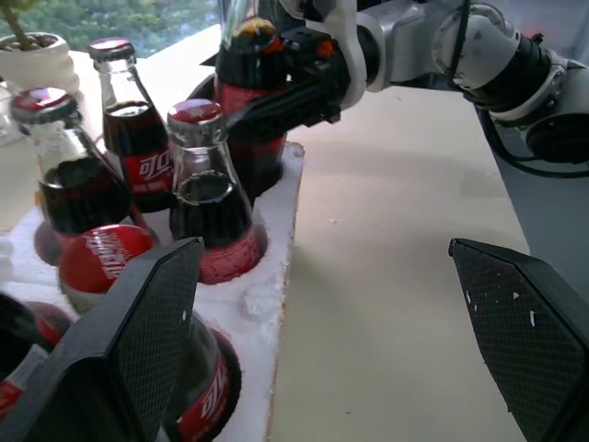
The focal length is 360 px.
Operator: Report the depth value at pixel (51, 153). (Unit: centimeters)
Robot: roughly 17.3 centimeters
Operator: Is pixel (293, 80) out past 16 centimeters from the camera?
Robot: yes
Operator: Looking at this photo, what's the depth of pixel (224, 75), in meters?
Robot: roughly 0.222 meters
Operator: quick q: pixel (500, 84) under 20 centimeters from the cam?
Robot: no
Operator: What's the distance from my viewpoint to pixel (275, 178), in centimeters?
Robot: roughly 25.8 centimeters
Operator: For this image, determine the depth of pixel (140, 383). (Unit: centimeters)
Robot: roughly 6.4 centimeters
